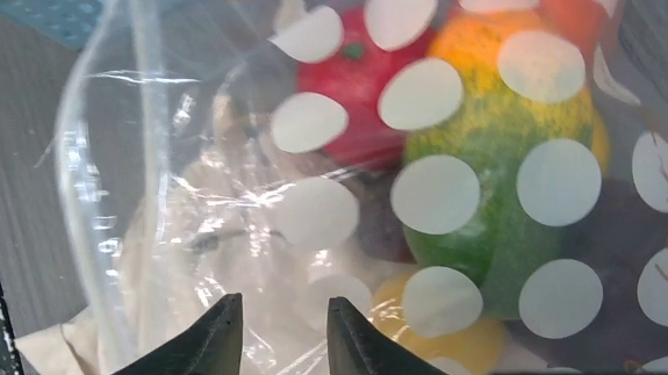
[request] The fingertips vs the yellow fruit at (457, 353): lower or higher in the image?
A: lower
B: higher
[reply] B
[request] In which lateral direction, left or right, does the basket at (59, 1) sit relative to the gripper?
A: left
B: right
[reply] A
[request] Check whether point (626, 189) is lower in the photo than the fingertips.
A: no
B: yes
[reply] A
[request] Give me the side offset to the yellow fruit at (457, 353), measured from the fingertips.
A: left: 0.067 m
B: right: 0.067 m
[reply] B
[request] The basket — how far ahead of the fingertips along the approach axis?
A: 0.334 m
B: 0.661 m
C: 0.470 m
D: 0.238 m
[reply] D
